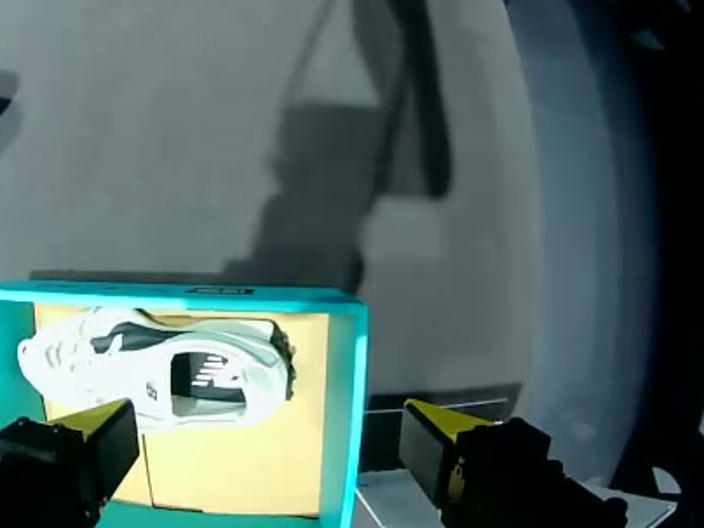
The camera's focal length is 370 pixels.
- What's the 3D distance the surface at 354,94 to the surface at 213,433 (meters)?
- 0.413 m
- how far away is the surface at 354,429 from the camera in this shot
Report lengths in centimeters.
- 25.4 cm
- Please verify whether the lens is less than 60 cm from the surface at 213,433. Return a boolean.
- true
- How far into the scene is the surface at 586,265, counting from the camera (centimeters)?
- 46.2 cm
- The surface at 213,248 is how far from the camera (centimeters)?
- 36.2 cm
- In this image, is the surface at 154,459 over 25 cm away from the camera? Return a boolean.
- true
